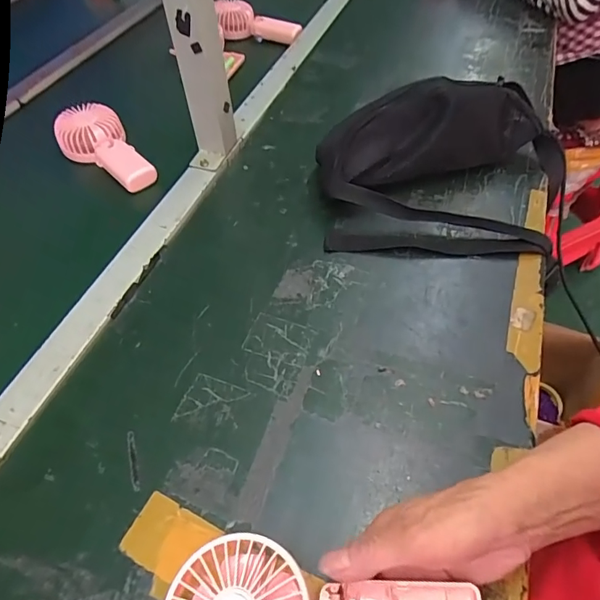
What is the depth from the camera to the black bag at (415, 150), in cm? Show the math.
Edge pixels: (315, 160), (564, 160)
Physical span parallel to the image plane: about 28.1 cm
Span in the image = 564 - 315 = 249 px
Focal length: about 460 px
Distance from the camera = focal length * physical span / span in the image = 460 * 28.1 / 249 = 51.9 cm
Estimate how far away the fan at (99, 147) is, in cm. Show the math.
Edge pixels: (71, 106), (133, 193)
Physical span parallel to the image plane: about 14.2 cm
Span in the image = sqrt((133 - 71)^2 + (193 - 106)^2) = 107 px
Distance from the camera = focal length * physical span / span in the image = 460 * 14.2 / 107 = 61.0 cm
